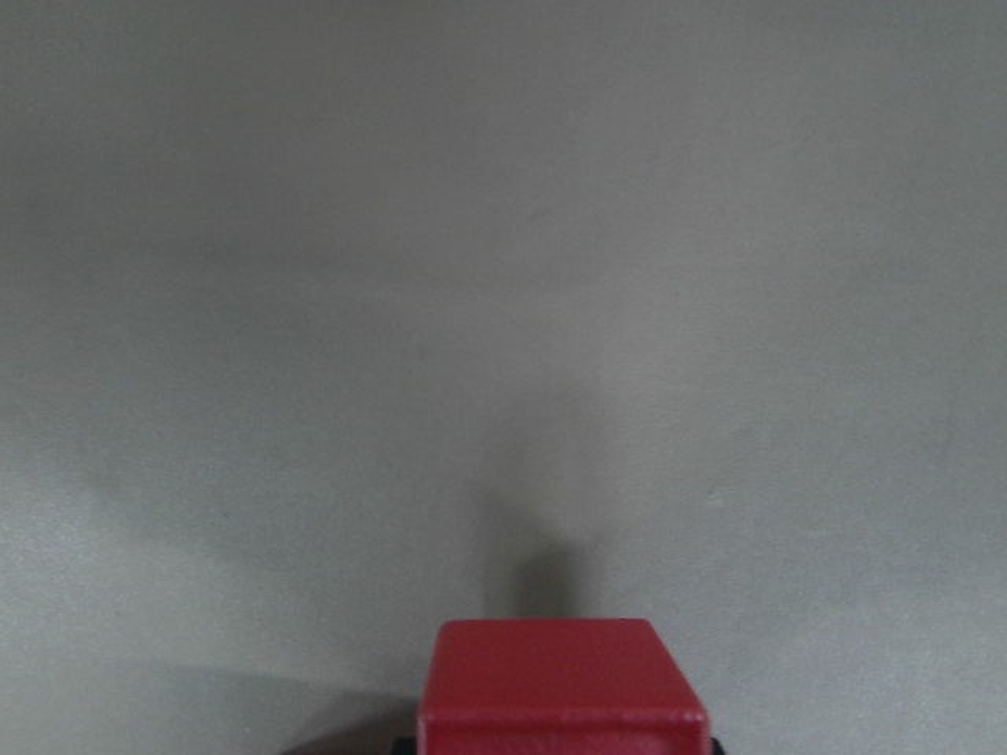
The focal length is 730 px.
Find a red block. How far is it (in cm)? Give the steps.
Location: (515, 685)
Opposite edges: (427, 687), (689, 687)
Size in pixels = 689 − 427 = 262 px
True size ≈ 5.0 cm
Depth = focal length × true size / size in pixels = 730 × 5.0 / 262 = 13.9 cm
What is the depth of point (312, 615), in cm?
19.5
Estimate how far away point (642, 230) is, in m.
0.187
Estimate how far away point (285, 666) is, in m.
0.196
